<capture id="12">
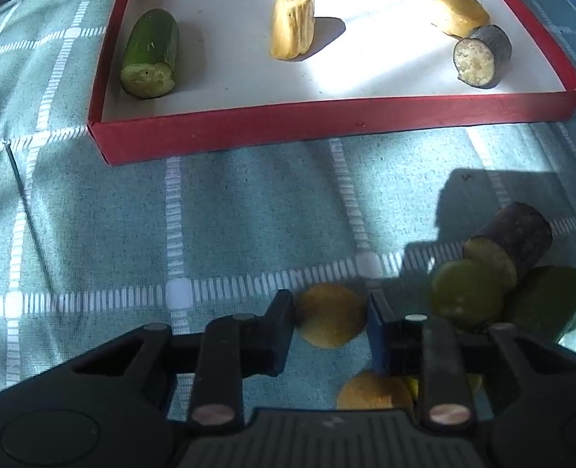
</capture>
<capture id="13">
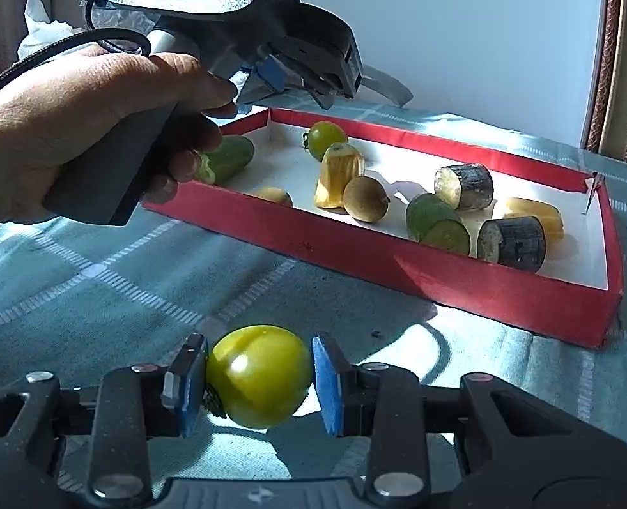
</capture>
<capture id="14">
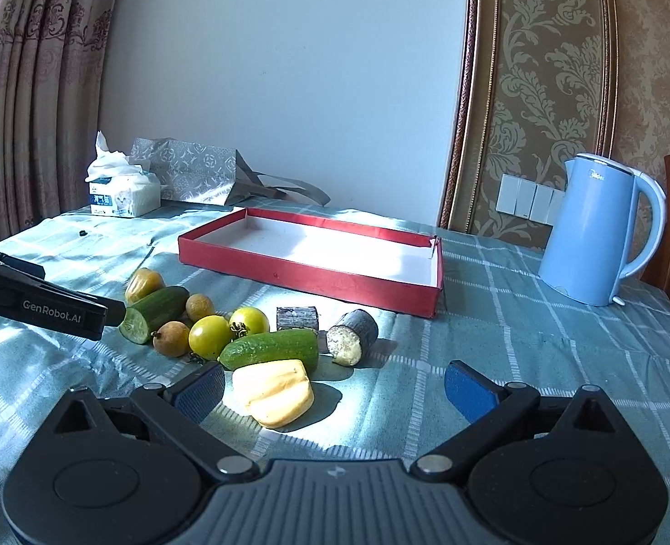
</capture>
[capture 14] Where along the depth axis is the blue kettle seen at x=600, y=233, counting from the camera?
0.406m.
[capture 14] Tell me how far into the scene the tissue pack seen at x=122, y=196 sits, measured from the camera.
0.540m.
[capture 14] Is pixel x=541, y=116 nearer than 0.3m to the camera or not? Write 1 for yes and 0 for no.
0
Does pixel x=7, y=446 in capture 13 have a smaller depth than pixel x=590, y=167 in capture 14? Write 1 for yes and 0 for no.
1
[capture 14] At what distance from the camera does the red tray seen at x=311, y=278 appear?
0.357m.
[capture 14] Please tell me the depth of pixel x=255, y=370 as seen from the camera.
0.207m.
